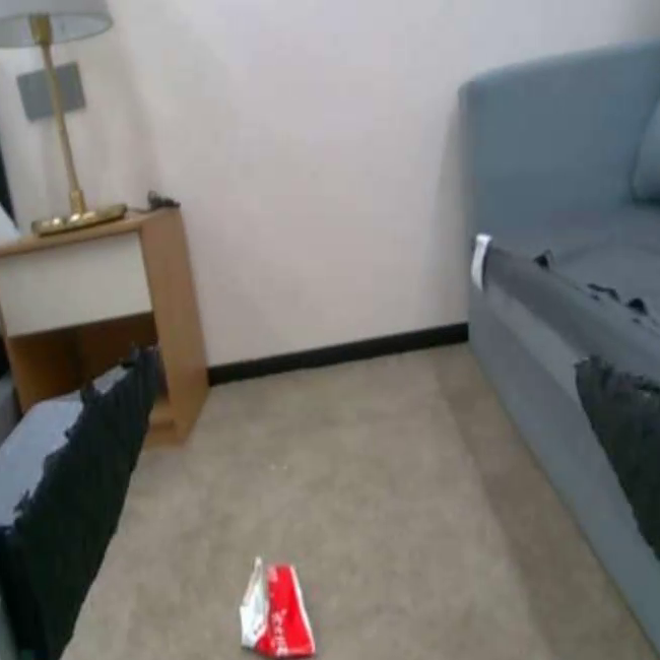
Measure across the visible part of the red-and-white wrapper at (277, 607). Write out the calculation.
Physical size: about 9.9 cm
Edges: (239, 611), (303, 606)
Size in pixels = sqrt((303 - 239)^2 + (611 - 606)^2) = 64 px
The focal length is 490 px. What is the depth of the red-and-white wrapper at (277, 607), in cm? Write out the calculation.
Depth = focal length * physical size / size in pixels = 490 * 9.9 / 64 = 75.8 cm
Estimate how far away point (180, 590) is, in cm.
84.1
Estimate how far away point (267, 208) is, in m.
1.460
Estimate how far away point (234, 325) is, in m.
1.536
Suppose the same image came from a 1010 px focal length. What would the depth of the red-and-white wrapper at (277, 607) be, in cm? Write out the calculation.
Depth = focal length * physical size / size in pixels = 1010 * 9.9 / 64 = 156.2 cm
